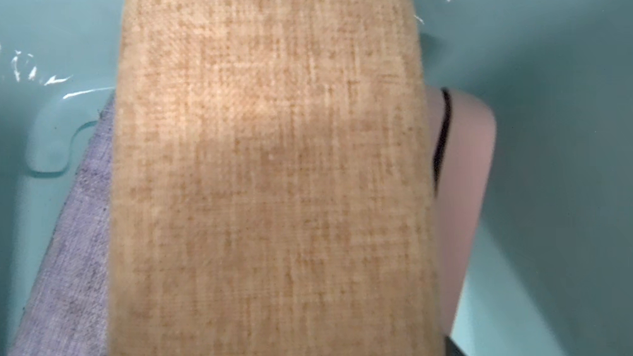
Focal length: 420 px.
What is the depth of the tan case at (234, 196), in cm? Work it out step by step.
Real size ≈ 5.7 cm
Endpoints: (112, 196), (432, 196)
Size in the image = 432 - 112 = 320 px
Depth = focal length × real size / size in the image = 420 × 5.7 / 320 = 7.5 cm
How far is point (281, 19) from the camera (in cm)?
7.6
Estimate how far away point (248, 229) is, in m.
0.07
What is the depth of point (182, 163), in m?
0.07
